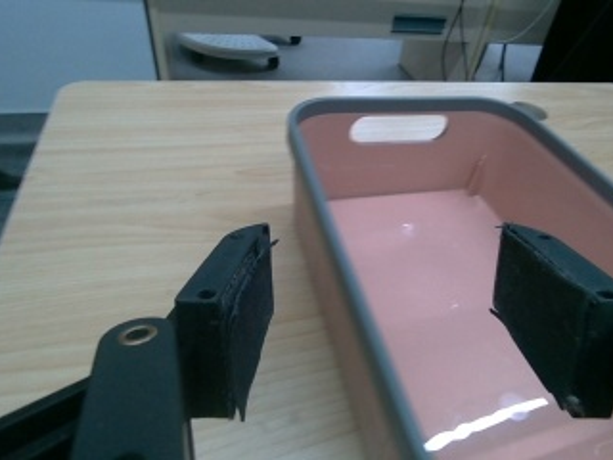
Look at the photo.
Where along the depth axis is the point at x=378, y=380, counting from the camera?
0.15 m
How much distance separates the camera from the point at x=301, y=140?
0.25 m
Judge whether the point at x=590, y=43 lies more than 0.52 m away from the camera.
yes
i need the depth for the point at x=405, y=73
2.00 m
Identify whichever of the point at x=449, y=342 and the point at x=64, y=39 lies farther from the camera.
the point at x=64, y=39
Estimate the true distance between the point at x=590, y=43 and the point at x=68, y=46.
1.56 m
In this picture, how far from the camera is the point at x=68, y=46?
1.23 m
